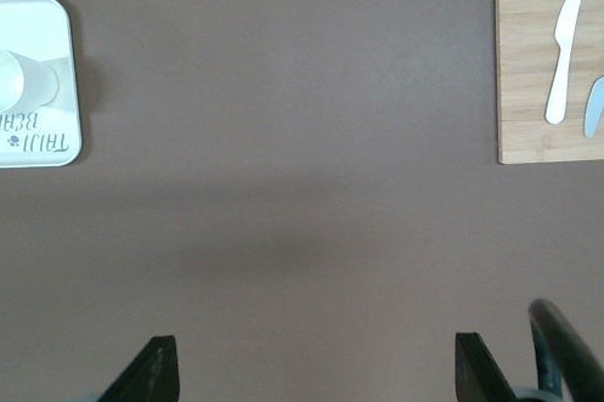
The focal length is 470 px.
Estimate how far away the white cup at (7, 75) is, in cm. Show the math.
Physical span ≈ 7.0 cm
Endpoints: (7, 51), (7, 109)
Apparent span = 109 - 51 = 58 px
Distance from the camera = focal length × physical span / apparent span = 470 × 7.0 / 58 = 56.7 cm
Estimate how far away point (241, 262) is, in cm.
64.0
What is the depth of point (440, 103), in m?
0.61
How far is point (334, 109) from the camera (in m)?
0.61
